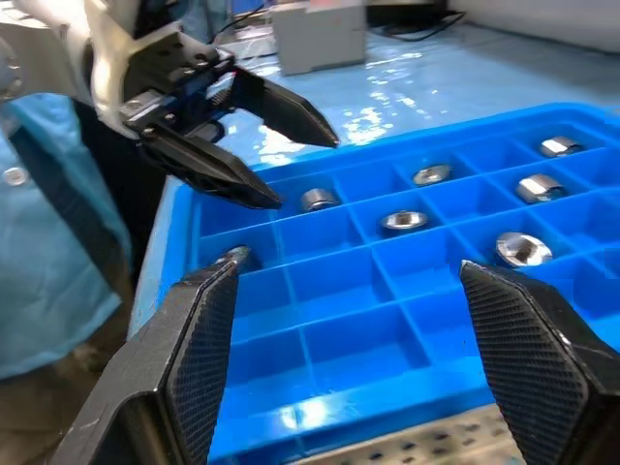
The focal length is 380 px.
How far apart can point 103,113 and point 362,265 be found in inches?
6.62

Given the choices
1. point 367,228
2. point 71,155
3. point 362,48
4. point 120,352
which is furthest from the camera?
point 362,48

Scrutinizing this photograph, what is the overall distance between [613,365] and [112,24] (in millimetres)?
228

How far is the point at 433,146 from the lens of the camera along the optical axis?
0.30m

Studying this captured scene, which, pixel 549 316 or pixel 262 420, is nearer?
pixel 549 316

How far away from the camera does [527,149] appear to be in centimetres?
30.0

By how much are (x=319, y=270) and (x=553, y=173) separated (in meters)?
0.19

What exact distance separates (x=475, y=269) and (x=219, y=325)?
0.214 feet

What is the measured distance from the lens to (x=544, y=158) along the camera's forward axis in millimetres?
286

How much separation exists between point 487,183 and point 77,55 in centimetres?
27.9

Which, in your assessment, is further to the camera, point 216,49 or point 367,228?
point 367,228

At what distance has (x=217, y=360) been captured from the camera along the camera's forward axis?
0.265ft

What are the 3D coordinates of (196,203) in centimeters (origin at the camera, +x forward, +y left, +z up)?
(28.8, 8.3, 2.4)

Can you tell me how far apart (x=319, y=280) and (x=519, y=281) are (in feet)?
0.52

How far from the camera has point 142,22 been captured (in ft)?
0.62

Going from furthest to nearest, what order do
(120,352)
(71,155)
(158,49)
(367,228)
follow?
(71,155) > (367,228) > (158,49) > (120,352)

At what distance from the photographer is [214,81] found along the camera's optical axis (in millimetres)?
215

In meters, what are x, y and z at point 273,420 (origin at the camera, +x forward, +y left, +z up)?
(0.137, 0.011, -0.067)

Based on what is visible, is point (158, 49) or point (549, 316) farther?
point (158, 49)

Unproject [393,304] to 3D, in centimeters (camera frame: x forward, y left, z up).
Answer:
(19.1, -4.5, -3.5)

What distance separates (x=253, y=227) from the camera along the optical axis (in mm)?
260

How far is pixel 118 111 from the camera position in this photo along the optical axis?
7.34 inches

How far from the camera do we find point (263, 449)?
13.3 cm
